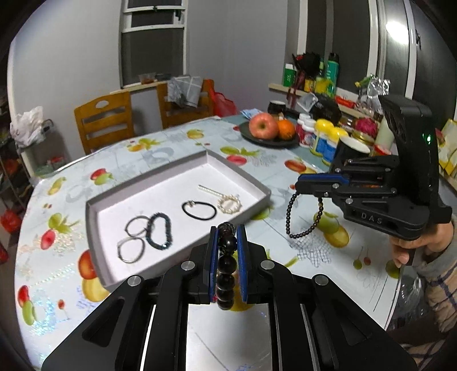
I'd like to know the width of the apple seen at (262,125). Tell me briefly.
About 8.6 centimetres, judging by the image.

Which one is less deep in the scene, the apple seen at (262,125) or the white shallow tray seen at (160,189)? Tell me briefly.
The white shallow tray, I think.

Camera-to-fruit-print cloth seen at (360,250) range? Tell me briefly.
About 23.3 centimetres from the camera.

